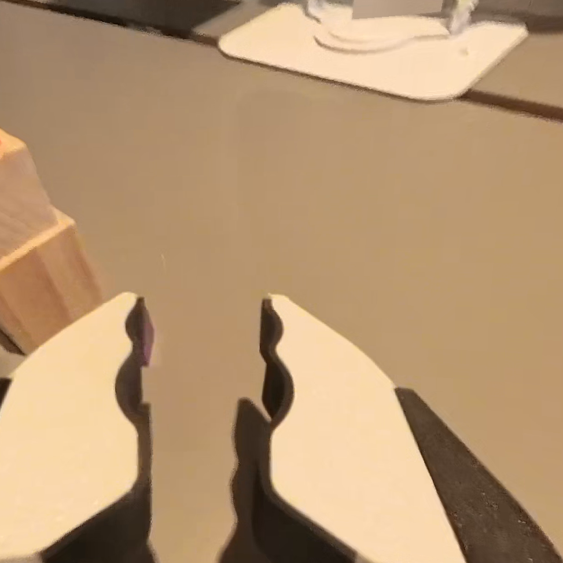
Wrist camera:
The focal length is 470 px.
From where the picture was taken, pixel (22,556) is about 52 millimetres away.
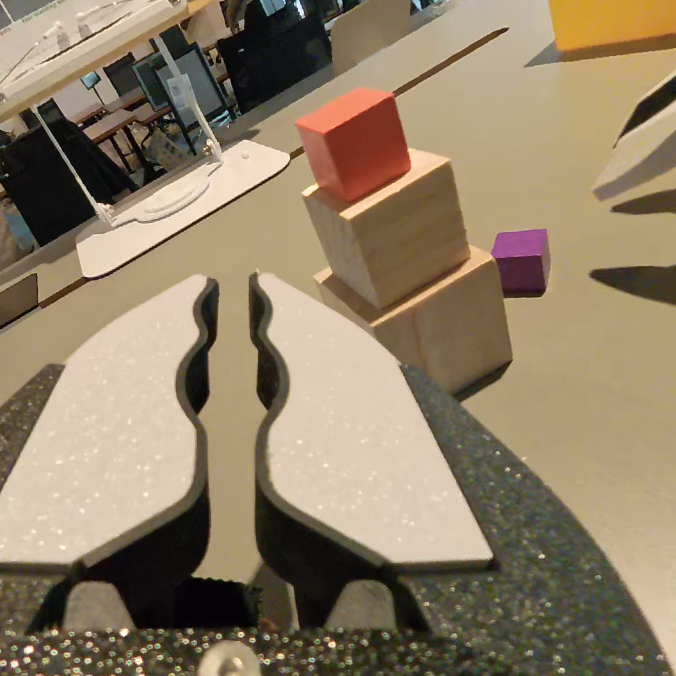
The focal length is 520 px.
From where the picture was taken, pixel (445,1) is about 2374 millimetres away.
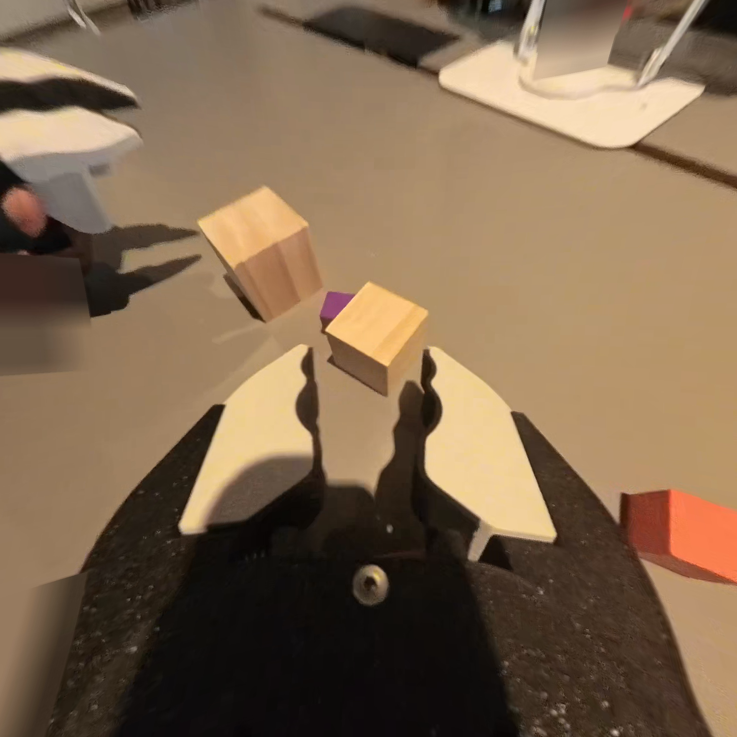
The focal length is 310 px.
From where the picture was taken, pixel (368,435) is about 169 millimetres away.
